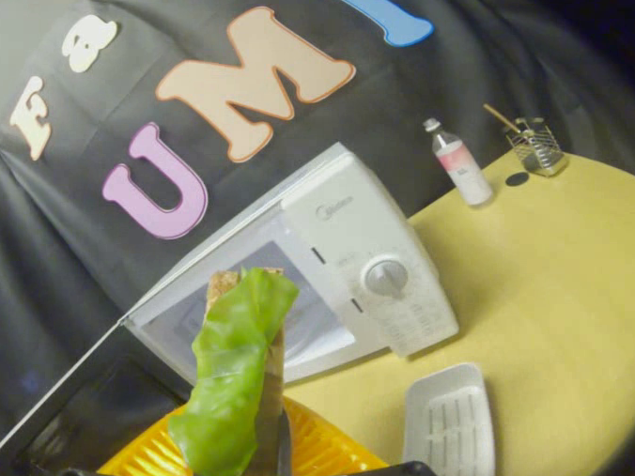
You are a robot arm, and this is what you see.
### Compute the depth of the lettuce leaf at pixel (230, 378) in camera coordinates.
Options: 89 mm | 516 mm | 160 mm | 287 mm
89 mm

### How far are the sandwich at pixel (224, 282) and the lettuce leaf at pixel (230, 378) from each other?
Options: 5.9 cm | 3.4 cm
5.9 cm

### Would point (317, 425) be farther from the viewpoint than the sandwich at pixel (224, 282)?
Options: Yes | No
No

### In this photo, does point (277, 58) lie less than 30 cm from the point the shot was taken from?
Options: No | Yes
No

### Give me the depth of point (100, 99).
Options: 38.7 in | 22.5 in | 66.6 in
22.5 in

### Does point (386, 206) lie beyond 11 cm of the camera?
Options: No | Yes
Yes

